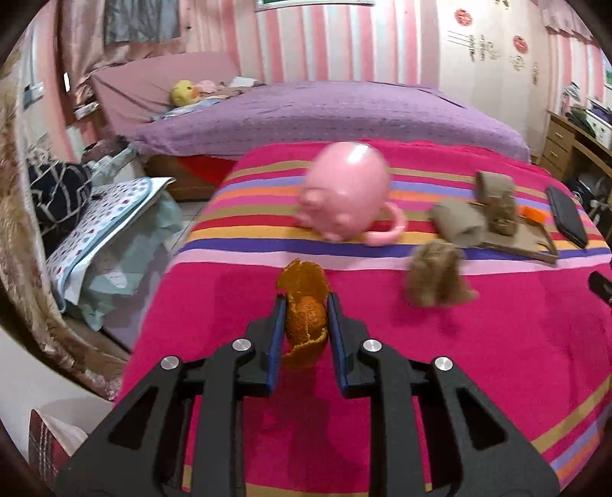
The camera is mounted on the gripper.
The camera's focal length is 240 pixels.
distance camera to the surface at (316, 108): 0.852 meters
depth reading for the surface at (446, 113): 0.797 meters
distance from camera to the surface at (334, 137): 0.869 meters
closest between the surface at (249, 256) and the surface at (119, 185): the surface at (249, 256)
line length the surface at (249, 256) to the surface at (119, 185): 0.563 meters
